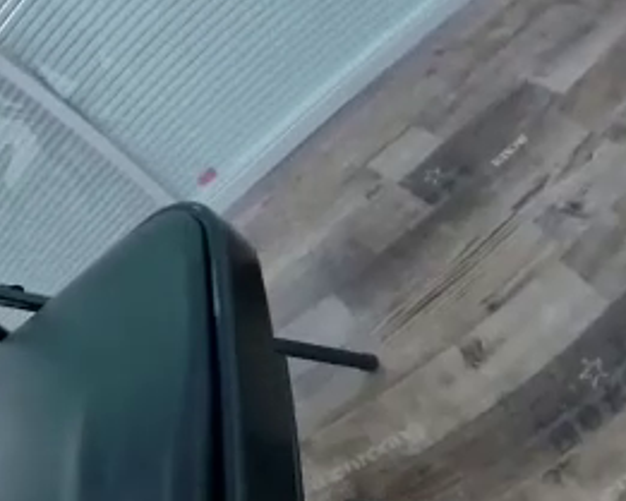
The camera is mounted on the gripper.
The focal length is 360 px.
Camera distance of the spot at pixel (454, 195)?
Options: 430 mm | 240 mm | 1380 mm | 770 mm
770 mm

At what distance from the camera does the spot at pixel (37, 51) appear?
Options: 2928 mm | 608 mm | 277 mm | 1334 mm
608 mm

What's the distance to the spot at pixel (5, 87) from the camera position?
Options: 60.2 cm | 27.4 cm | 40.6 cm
60.2 cm

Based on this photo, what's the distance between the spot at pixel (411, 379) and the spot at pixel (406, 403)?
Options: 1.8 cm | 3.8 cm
3.8 cm

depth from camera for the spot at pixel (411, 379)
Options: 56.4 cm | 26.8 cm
56.4 cm

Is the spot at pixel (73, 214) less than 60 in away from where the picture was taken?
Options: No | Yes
Yes

